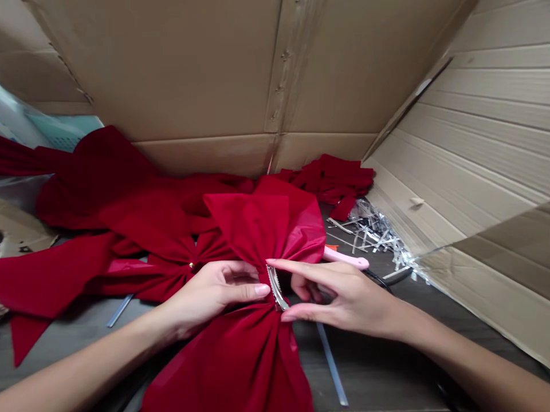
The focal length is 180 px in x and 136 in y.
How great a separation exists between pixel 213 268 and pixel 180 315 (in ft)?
0.213

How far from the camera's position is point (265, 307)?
0.195m

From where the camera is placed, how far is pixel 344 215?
17.97 inches

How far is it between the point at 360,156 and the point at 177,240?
0.539 meters

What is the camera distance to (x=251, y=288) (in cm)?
19.9

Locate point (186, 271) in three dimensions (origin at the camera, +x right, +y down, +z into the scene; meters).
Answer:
(-0.130, 0.128, 0.248)

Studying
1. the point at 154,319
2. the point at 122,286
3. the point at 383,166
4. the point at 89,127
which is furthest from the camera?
the point at 383,166

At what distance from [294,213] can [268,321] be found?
177mm

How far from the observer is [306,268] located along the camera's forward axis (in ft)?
0.626

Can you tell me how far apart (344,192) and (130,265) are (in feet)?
1.618

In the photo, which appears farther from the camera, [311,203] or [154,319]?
[311,203]

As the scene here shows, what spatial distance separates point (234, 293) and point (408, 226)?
0.363m

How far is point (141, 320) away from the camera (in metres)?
0.151

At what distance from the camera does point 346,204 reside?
0.483 metres

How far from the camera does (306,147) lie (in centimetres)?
51.3

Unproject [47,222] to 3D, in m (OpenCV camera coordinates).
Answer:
(-0.407, 0.040, 0.258)

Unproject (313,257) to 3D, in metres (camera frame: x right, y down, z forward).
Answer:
(0.052, 0.097, 0.277)

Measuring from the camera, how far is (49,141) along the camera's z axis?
0.305 m

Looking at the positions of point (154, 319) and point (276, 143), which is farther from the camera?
point (276, 143)

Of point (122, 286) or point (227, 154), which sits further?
point (227, 154)

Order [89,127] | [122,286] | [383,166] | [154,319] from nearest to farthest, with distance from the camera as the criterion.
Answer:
[154,319] < [122,286] < [89,127] < [383,166]

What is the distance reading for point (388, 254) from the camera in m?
0.383

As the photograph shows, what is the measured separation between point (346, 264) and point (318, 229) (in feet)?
0.346
